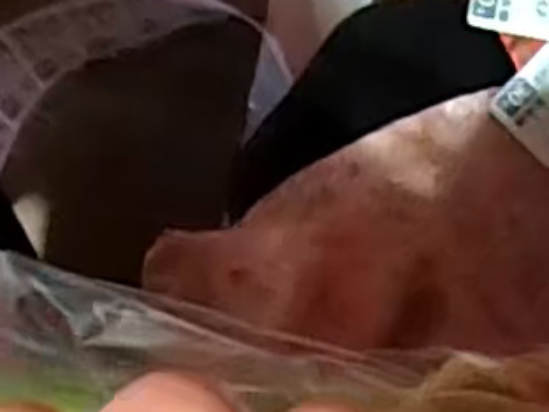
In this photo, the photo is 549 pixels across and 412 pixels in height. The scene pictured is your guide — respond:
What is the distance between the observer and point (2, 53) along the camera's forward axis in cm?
67.0

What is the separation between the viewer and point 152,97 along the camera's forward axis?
704 millimetres

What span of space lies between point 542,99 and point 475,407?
0.11 metres

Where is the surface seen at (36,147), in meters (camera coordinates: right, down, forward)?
(-0.141, -0.035, 0.690)

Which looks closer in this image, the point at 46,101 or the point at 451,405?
the point at 451,405

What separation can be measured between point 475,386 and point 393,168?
133 mm

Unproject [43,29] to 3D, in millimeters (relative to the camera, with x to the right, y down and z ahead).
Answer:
(-132, -102, 668)

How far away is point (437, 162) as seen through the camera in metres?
0.41

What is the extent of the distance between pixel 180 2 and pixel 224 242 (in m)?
0.29

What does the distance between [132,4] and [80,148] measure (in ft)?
0.31

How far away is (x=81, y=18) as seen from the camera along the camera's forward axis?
673 mm

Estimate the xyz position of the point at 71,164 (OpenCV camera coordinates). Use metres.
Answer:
(-0.122, -0.025, 0.699)

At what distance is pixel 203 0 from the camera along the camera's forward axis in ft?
2.24

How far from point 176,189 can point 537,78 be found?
1.292 ft

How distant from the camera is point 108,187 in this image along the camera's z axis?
709 millimetres

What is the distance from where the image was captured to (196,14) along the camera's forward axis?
69.0 centimetres

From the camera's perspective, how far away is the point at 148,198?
71.7 centimetres

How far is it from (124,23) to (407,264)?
34.9 centimetres

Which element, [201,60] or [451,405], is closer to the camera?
[451,405]

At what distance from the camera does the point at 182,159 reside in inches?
28.27
